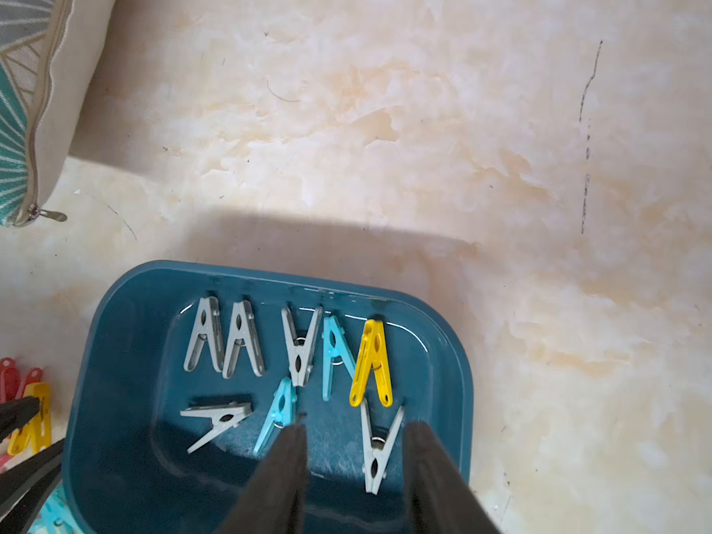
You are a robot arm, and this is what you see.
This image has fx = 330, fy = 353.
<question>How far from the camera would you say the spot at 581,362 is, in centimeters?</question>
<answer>23.0cm</answer>
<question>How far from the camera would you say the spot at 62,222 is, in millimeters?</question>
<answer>312mm</answer>
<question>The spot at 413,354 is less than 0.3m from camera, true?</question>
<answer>yes</answer>
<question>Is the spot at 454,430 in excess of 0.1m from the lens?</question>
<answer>yes</answer>
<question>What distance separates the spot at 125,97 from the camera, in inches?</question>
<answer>12.8in</answer>
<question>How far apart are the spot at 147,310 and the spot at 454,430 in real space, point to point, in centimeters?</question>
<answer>23.4cm</answer>
